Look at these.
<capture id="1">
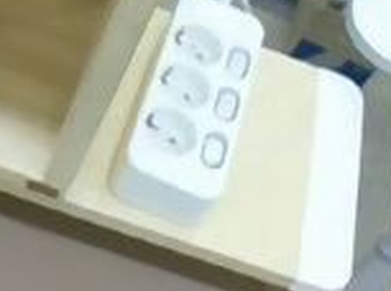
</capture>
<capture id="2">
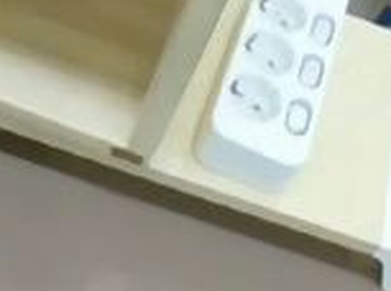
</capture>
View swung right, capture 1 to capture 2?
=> no
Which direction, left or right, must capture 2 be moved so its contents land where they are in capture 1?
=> left
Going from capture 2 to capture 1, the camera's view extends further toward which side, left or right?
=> right
